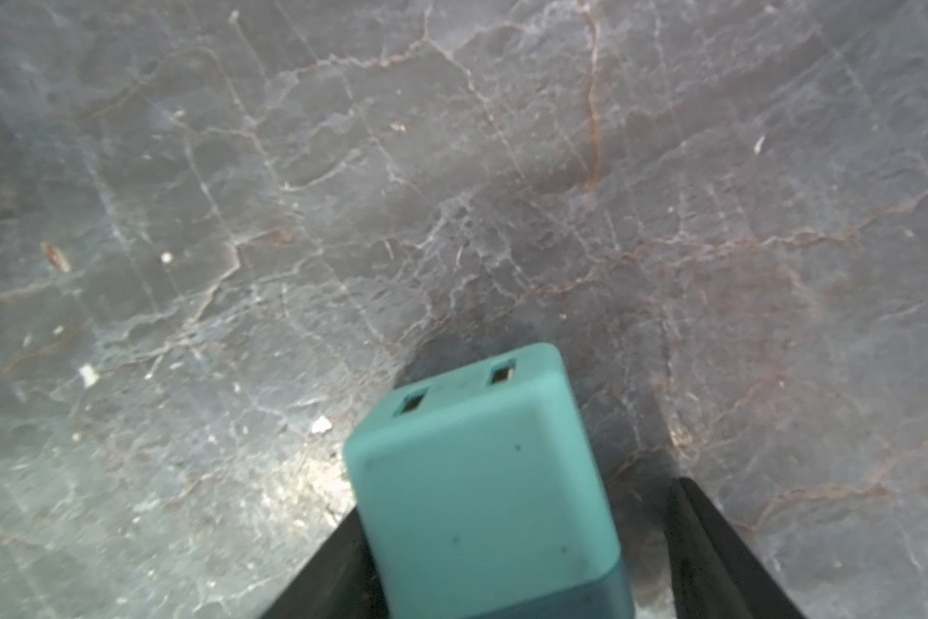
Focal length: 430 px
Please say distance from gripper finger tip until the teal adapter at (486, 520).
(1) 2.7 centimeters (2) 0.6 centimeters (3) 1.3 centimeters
(1)
